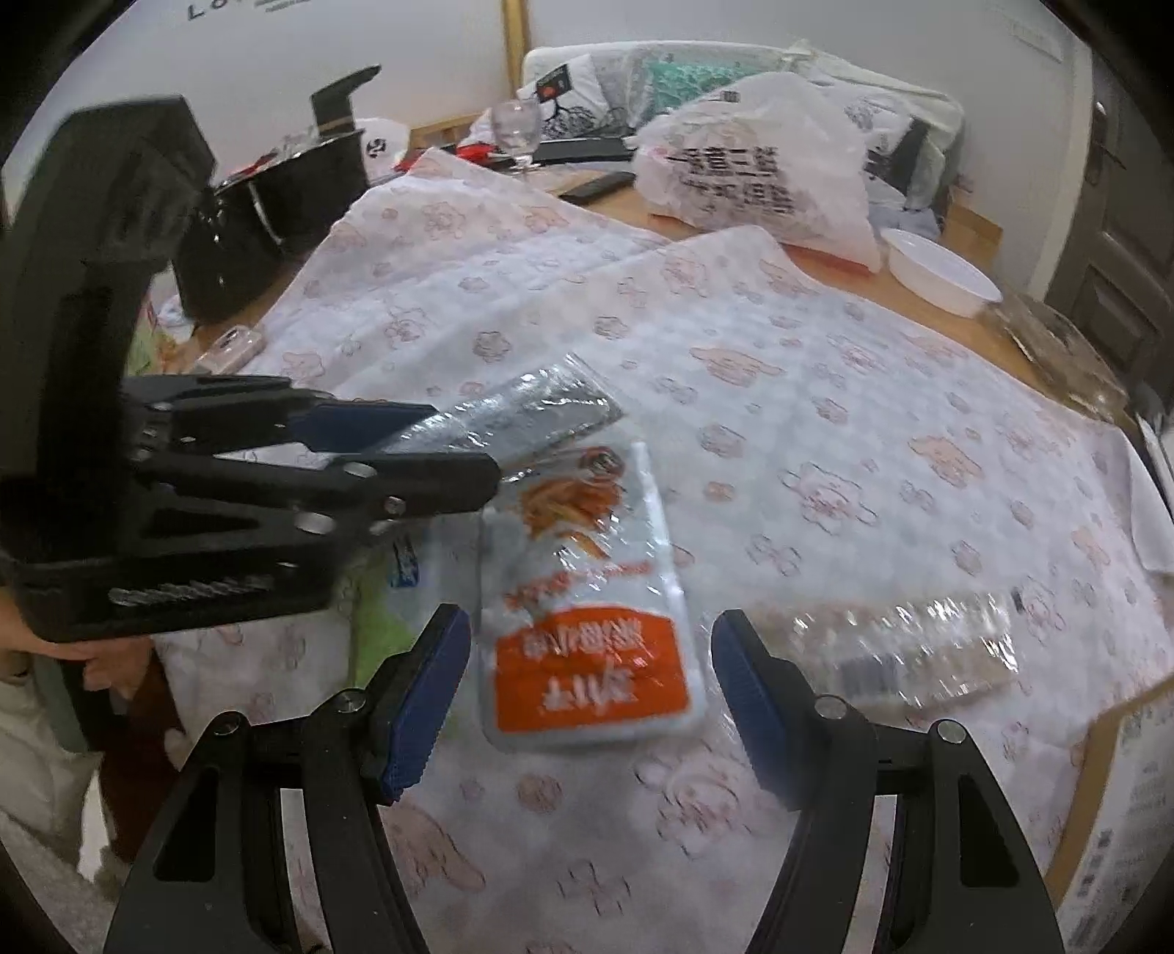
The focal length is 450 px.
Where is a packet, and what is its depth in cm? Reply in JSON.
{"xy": [585, 643], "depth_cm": 13.6}
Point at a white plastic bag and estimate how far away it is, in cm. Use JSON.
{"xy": [764, 150], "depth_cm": 24.7}
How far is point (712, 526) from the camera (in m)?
0.168
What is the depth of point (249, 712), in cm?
12.0
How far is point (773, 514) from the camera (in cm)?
17.0
